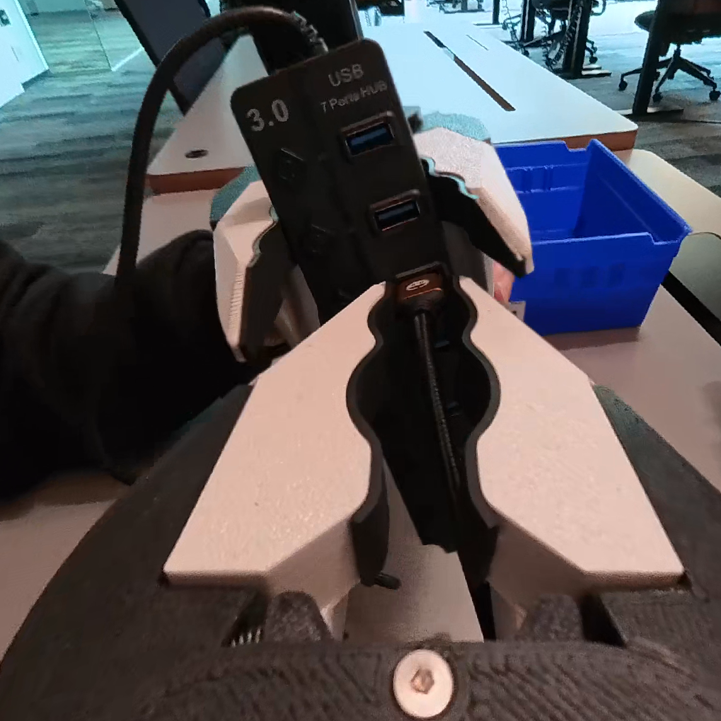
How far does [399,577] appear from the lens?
301 mm

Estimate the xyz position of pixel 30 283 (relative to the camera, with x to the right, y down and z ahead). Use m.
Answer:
(-0.211, -0.053, 0.364)

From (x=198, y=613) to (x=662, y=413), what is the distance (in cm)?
38.6

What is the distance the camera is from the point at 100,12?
16.236ft

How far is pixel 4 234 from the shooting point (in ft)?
8.116

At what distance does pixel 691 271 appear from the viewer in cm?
48.1

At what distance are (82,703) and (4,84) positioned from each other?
17.903 feet

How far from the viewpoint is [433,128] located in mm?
191

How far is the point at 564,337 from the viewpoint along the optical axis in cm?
43.3

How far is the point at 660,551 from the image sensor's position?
6.3 centimetres

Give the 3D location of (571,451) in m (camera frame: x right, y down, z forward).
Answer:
(0.034, 0.014, 0.077)

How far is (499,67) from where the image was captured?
3.599ft

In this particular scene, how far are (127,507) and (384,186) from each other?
0.105 meters

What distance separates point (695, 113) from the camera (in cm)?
290.8

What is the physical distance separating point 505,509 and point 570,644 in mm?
20

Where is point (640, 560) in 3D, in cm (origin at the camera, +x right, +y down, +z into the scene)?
(3.7, 2.5, 6.2)
